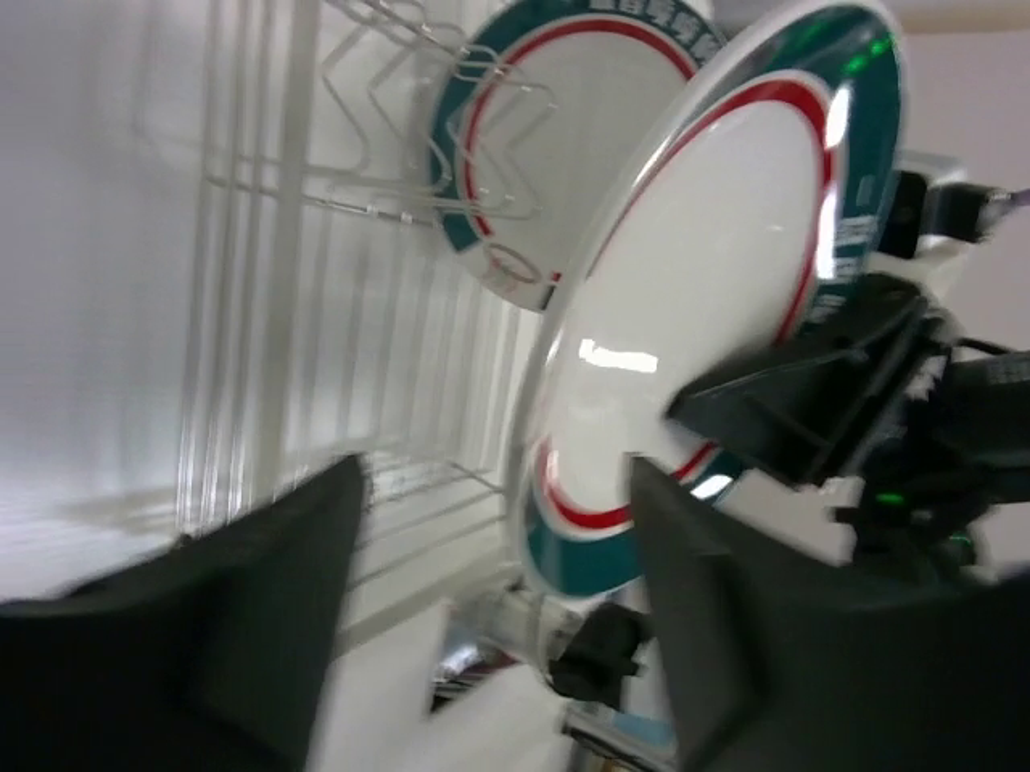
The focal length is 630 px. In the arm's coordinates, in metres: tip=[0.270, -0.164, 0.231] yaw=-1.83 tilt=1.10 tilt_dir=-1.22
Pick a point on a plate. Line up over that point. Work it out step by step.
Plate: at (692, 322)
Where the gripper would land: (39, 339)
Offset right in the image ~ 0.116 m
Offset up in the image ~ 0.012 m
Image right, in the arm's axes = (cos(yaw), sin(yaw)) = (cos(-1.83), sin(-1.83)) = (-0.256, -0.967)
Image up, in the arm's axes = (-sin(yaw), cos(yaw)) = (0.967, -0.256)
Move = offset right * image right + offset up * image up = 0.116 * (-0.256, -0.967) + 0.012 * (0.967, -0.256) = (-0.018, -0.115) m
New position = tip + move = (0.270, -0.164) + (-0.018, -0.115) = (0.252, -0.279) m
Distance to move = sqrt((-0.018)**2 + (-0.115)**2) = 0.116 m
Lined up already (within 0.02 m)? 0.116 >= 0.02, so no
